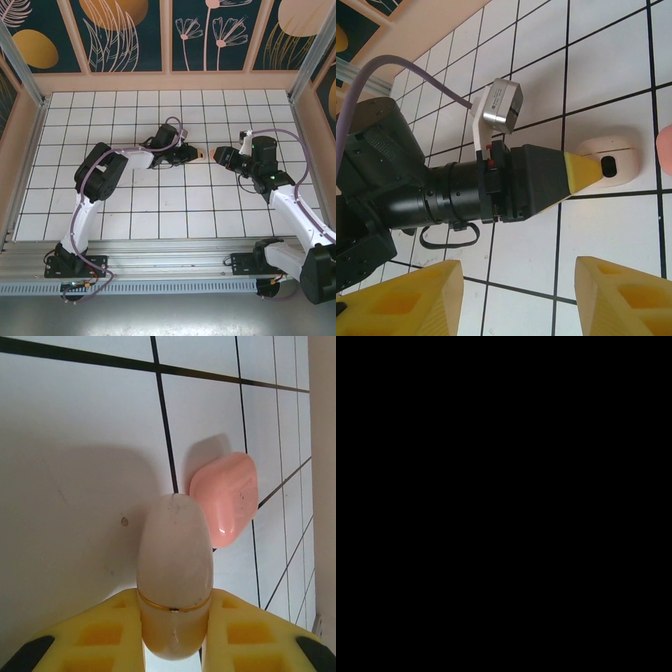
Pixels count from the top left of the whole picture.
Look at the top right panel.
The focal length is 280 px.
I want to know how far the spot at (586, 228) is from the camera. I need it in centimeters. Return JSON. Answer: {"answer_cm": 26.7}
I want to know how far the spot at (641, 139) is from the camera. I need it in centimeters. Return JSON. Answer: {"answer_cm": 25.3}
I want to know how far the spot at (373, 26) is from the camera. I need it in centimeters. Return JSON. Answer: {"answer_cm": 64.6}
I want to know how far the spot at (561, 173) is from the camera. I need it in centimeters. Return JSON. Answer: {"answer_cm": 22.5}
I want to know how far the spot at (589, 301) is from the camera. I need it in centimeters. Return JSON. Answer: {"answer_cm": 7.5}
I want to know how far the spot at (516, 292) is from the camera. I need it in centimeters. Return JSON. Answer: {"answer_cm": 30.5}
